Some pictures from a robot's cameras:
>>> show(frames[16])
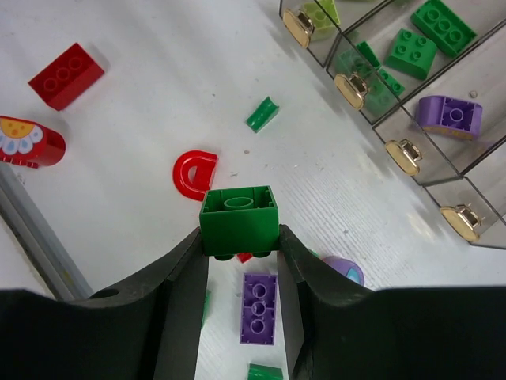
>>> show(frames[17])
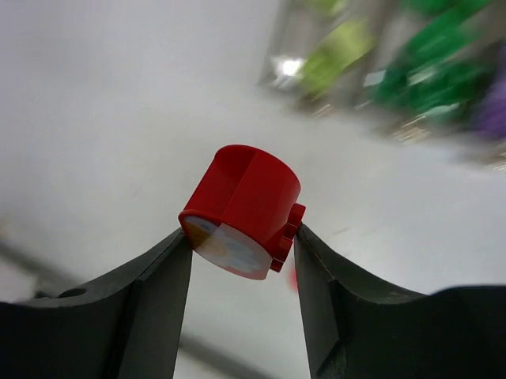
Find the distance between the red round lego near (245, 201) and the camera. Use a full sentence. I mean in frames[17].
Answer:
The camera is separated from the red round lego near (245, 201) by 4.5 in.
